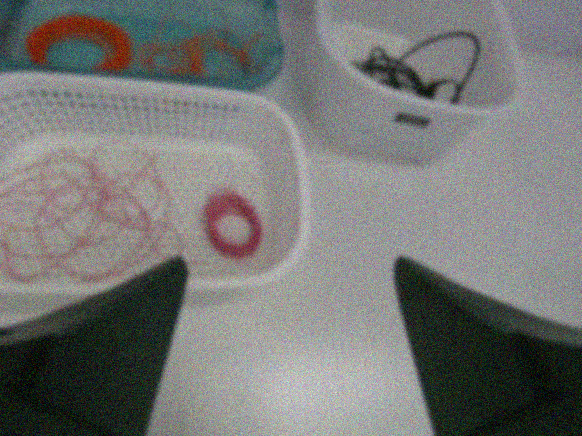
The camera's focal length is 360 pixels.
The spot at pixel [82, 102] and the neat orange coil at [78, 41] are 0.179 meters apart.
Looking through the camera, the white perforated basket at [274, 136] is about 0.443 meters away.
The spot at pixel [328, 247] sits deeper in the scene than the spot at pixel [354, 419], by 0.082 meters.
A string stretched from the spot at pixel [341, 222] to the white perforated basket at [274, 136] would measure 0.143 meters.
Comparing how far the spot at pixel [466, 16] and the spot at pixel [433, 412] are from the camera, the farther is the spot at pixel [466, 16].
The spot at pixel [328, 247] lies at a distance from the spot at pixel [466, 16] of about 0.461 meters.
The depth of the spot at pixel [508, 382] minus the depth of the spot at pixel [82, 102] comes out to -0.335 meters.
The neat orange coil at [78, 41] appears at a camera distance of 0.512 meters.
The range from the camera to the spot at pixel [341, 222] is 0.481 meters.
